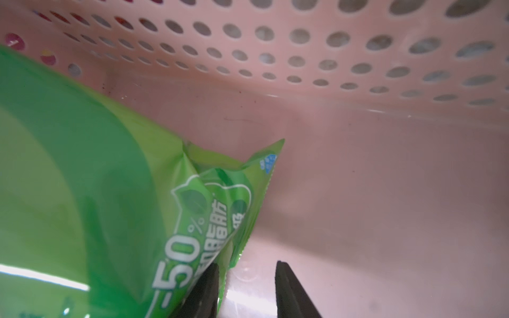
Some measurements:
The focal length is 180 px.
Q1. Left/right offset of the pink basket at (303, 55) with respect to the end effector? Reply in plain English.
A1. The left-right offset of the pink basket at (303, 55) with respect to the end effector is 2.5 cm right.

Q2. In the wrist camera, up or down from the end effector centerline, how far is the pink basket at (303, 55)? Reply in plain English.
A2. From the hand camera's perspective, the pink basket at (303, 55) is offset from the gripper centerline by 9.5 cm up.

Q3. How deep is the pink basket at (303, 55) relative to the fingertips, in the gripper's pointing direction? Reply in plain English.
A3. Measured along the approach axis, the fingertips are short of the pink basket at (303, 55) by 3.4 cm.

